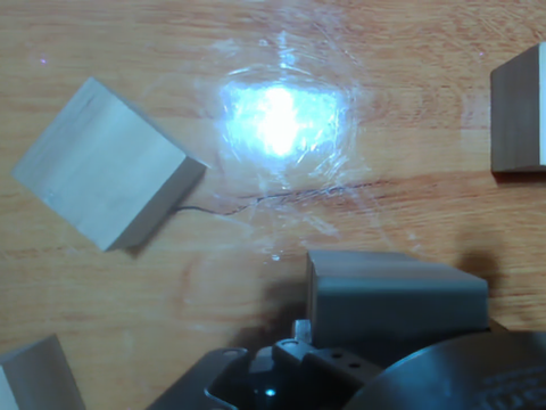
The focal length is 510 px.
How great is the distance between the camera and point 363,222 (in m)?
0.305

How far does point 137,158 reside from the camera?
248 millimetres

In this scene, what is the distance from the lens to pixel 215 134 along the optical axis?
30.6 centimetres

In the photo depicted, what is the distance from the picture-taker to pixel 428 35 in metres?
0.303

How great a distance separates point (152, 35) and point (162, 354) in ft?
0.612

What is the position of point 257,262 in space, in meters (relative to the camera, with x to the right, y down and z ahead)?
(-0.009, 0.034, 0.306)

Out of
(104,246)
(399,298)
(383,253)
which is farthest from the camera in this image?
(383,253)

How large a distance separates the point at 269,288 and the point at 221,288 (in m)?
0.028

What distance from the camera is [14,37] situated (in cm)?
30.7

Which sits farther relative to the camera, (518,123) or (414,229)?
(414,229)

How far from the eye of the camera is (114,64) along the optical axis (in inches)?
12.05

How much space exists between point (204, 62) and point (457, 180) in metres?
0.166

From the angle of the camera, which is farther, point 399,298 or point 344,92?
point 344,92

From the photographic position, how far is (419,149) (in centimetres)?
30.4

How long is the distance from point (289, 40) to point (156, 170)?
11.8cm

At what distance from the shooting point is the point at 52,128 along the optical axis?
0.250m

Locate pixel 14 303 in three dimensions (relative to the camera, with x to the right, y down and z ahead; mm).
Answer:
(-150, 57, 308)

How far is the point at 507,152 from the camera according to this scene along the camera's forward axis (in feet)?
0.919

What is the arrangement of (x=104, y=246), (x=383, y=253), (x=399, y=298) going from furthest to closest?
(x=383, y=253) → (x=104, y=246) → (x=399, y=298)

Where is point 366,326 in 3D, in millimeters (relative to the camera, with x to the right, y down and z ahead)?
(26, 34, 142)

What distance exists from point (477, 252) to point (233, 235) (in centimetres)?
14.7

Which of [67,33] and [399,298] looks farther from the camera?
[67,33]

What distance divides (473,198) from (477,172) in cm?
1.6
